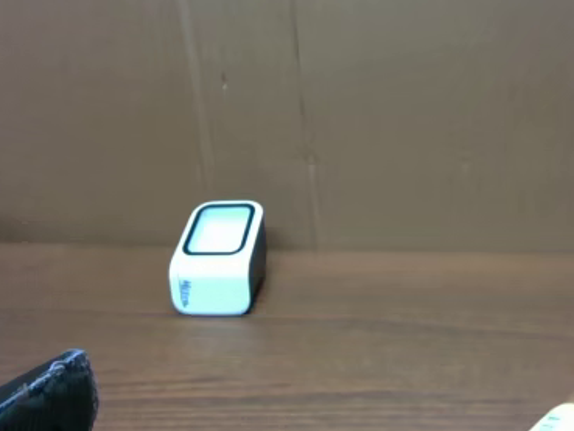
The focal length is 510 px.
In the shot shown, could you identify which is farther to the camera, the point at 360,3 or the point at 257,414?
the point at 360,3

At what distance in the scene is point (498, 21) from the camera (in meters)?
0.506

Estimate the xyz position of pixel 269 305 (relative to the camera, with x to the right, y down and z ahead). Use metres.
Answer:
(-0.017, 0.100, 0.572)

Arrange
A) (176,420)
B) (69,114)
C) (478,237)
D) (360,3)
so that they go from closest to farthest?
(176,420), (360,3), (478,237), (69,114)

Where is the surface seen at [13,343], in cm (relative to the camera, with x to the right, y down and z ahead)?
(-28.9, 13.5, 57.2)

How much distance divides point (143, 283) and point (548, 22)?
55.6cm

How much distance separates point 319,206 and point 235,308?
0.180 meters

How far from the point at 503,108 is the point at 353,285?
0.862 ft

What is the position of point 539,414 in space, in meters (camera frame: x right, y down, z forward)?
(0.194, 0.154, 0.376)

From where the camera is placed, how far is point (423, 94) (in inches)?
22.04

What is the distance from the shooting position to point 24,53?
708 millimetres

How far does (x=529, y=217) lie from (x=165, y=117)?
0.476 m

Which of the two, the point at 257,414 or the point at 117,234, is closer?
the point at 257,414

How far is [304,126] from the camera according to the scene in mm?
622

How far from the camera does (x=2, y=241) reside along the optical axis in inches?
33.91

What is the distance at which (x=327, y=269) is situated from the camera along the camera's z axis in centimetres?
62.5

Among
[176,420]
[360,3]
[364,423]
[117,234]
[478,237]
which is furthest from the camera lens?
[117,234]

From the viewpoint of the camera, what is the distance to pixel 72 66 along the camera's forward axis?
2.267 feet

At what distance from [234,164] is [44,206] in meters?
0.329

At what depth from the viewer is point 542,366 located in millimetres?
421

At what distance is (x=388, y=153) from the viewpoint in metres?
0.600

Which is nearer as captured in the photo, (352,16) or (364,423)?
(364,423)

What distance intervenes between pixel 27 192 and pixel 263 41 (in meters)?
0.453
